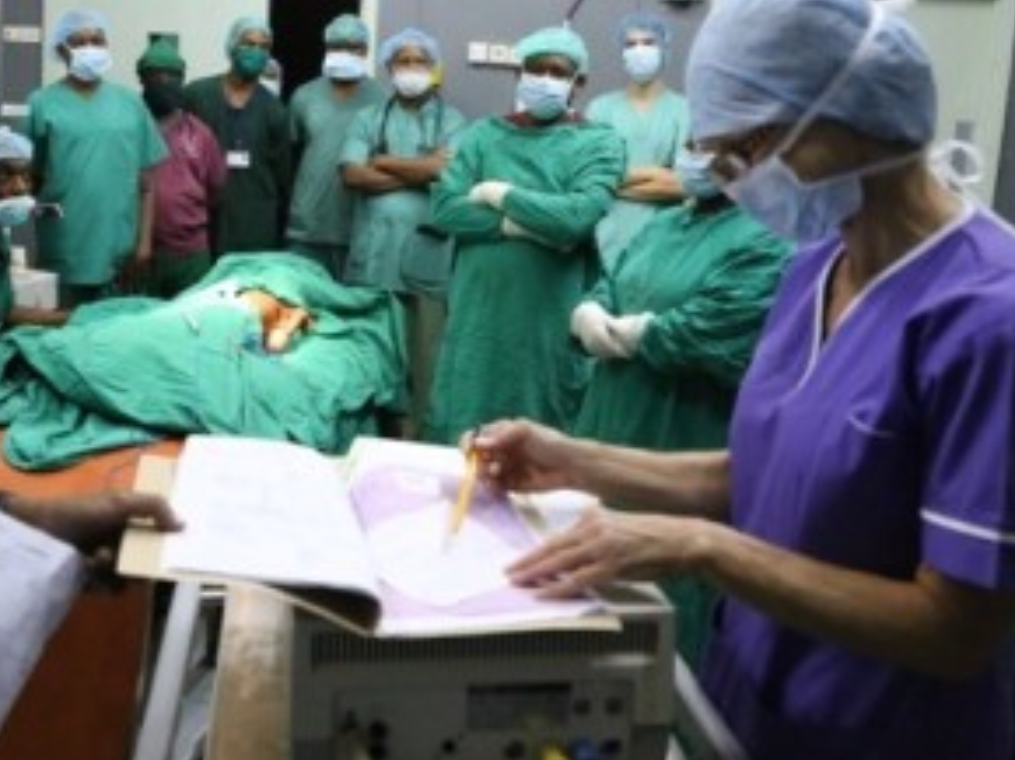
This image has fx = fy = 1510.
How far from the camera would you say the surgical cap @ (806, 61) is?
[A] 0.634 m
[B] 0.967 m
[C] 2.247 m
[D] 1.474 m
D
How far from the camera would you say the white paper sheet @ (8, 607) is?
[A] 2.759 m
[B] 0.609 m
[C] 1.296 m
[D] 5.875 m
C
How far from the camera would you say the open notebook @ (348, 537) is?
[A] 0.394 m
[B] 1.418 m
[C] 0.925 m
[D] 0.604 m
B
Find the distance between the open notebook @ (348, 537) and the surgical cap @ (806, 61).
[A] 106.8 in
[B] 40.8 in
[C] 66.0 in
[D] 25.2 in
D
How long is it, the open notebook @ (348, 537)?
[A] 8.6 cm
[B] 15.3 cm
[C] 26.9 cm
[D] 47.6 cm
D
